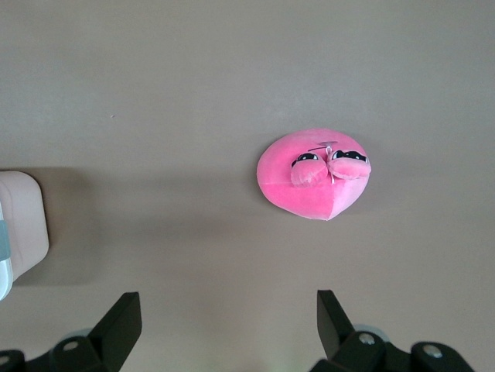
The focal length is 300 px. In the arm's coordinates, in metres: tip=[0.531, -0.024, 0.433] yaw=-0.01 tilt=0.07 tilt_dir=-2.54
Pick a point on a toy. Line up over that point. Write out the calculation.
Toy: at (312, 174)
Going straight down, the gripper lands at: (255, 182)
Offset right in the image ≈ 0.083 m
Offset up in the image ≈ 0.038 m
Image right, in the arm's axes = (cos(yaw), sin(yaw)) = (cos(-0.01), sin(-0.01)) = (1.000, -0.010)
Image up, in the arm's axes = (-sin(yaw), cos(yaw)) = (0.010, 1.000)
Move = offset right * image right + offset up * image up = 0.083 * (1.000, -0.010) + 0.038 * (0.010, 1.000) = (0.083, 0.037) m
Target = tip + move = (0.531, -0.024) + (0.083, 0.037) = (0.614, 0.013) m
Distance to move = sqrt(0.083^2 + 0.037^2) = 0.091 m
Lined up to begin with (within 0.02 m)? 0.091 >= 0.02, so no
